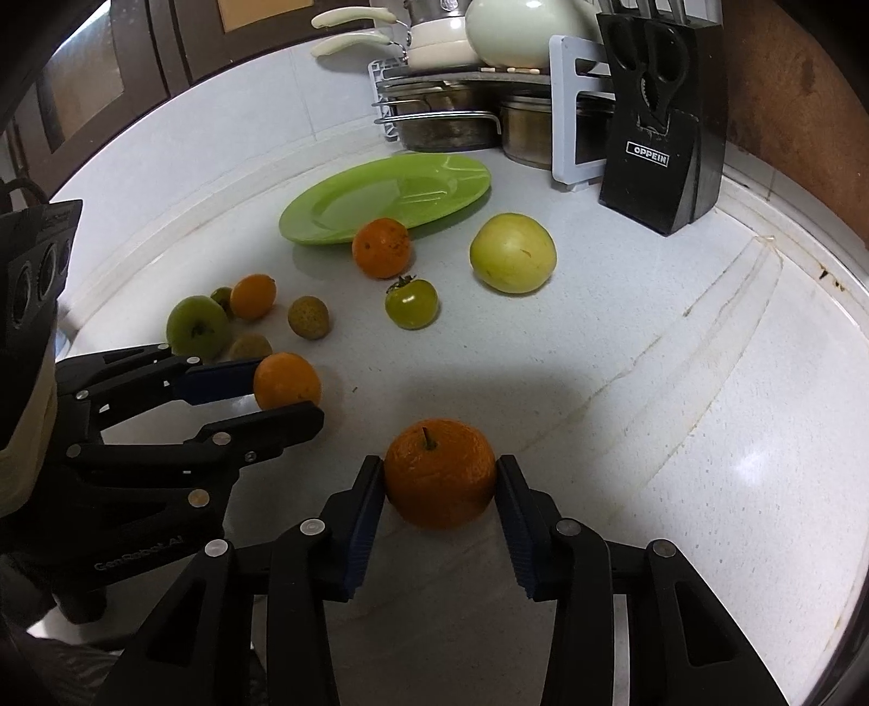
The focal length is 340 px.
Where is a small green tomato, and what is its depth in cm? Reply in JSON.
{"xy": [411, 300], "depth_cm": 17.8}
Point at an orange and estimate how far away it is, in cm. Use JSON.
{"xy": [439, 466], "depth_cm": 10.0}
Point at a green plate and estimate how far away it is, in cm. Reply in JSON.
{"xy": [414, 189], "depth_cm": 32.0}
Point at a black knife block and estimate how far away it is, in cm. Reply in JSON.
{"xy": [662, 175], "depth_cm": 20.0}
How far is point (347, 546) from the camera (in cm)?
7.2
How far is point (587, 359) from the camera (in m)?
0.166
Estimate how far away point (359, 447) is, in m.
0.153
